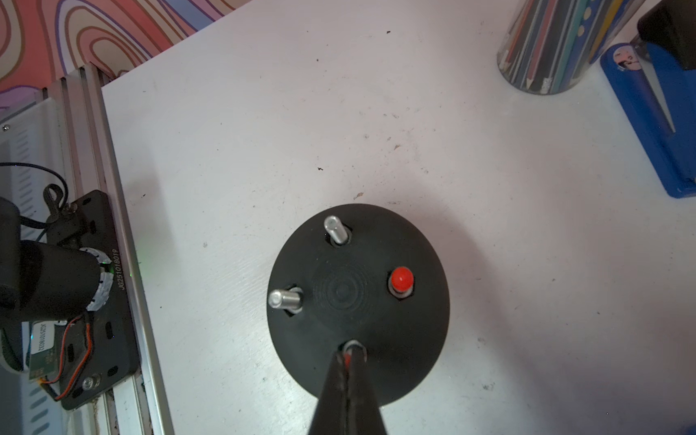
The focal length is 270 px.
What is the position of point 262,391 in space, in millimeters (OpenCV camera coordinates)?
(-73, 138, 238)

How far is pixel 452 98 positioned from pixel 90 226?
414 mm

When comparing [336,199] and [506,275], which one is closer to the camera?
[506,275]

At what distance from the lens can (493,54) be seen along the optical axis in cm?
30.4

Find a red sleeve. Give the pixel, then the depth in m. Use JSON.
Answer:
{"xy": [346, 361], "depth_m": 0.087}

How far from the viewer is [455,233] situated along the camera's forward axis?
0.830ft

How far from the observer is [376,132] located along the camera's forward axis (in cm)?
29.5

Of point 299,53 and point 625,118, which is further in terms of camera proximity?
point 299,53

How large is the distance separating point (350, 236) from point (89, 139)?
0.41 m

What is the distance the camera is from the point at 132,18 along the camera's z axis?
38.5cm

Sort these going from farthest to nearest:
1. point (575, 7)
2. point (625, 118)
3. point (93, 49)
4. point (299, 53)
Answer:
point (93, 49), point (299, 53), point (625, 118), point (575, 7)

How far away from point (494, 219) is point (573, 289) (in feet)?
0.26

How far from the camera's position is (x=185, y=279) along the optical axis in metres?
0.28

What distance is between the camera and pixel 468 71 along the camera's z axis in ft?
0.99

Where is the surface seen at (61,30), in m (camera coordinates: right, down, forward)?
(-0.382, -0.233, 0.359)

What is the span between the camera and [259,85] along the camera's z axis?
338mm

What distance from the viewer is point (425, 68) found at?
0.31m

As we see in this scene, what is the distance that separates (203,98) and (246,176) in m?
0.13
